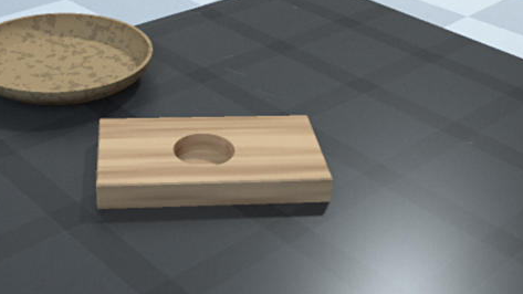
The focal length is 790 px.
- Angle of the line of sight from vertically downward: 58 deg
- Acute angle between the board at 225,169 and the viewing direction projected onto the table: 79 deg
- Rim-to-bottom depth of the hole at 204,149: 7 mm
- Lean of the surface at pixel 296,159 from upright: 90 deg
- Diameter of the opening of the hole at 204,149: 20 mm
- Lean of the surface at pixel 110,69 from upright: 90 deg
